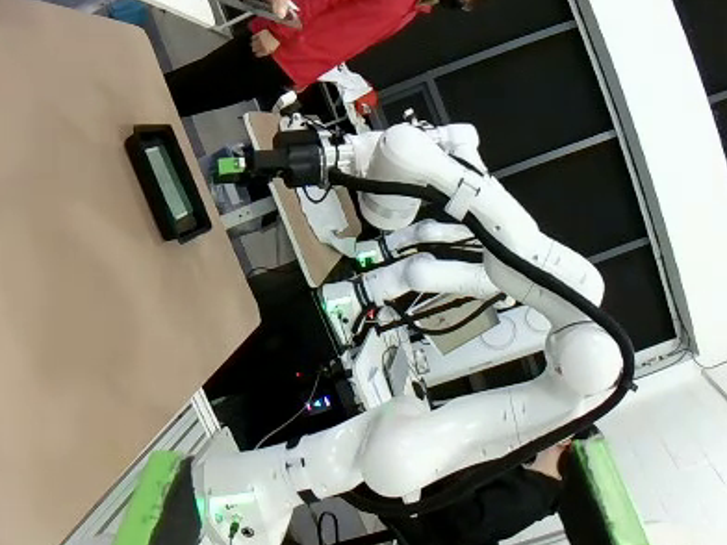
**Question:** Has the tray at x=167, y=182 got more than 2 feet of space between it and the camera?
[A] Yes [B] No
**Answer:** [A]

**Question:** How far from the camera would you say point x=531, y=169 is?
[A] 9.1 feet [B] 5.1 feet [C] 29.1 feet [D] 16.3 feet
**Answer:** [D]

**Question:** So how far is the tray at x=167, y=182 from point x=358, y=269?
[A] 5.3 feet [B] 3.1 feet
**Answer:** [A]

